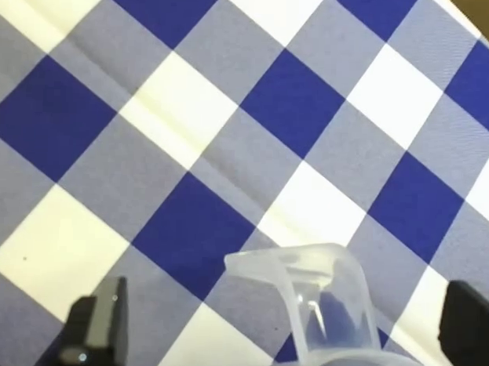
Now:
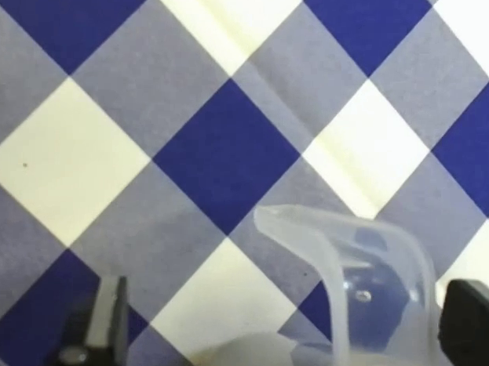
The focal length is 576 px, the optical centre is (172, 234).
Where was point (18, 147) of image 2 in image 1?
[18, 244]
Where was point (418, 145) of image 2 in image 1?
[356, 209]
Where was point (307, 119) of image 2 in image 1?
[257, 198]
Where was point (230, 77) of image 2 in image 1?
[187, 171]
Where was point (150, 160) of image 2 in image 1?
[129, 244]
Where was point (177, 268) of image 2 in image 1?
[162, 333]
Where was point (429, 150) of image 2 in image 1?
[366, 213]
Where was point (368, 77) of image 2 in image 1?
[302, 159]
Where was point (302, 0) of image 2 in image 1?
[238, 106]
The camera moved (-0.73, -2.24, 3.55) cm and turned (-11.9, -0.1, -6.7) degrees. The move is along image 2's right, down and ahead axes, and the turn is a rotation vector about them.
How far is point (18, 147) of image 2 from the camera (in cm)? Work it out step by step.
Same point in image 1: (18, 244)
Lens distortion: small
With the camera's turn undone = (18, 244) rotated by (11.9, 0.1, 6.7) degrees = (23, 105)
Disparity in y = 105 − 147 = -42 px
Pixels from centre = 105 − 234 = -129 px
Depth = (focal length × move down − pixels from centre × move ahead) ÷ disparity = (576 × (-2.24) − (-129) × 3.55) ÷ (-42) = (-1290.24 − (-457.95)) ÷ (-42) = -832.29 ÷ (-42) = 19.8 cm
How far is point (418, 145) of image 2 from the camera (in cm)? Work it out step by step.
Same point in image 1: (356, 209)
Lens distortion: small
With the camera's turn undone = (356, 209) rotated by (11.9, 0.1, 6.7) degrees = (371, 109)
Disparity in x = 371 − 418 = -47 px
Pixels from centre = 371 − 172 = 199 px
Depth = (focal length × move right − pixels from centre × move ahead) ÷ disparity = (576 × (-0.73) − 199 × 3.55) ÷ (-47) = (-420.48 − 706.45) ÷ (-47) = -1126.93 ÷ (-47) = 24.0 cm
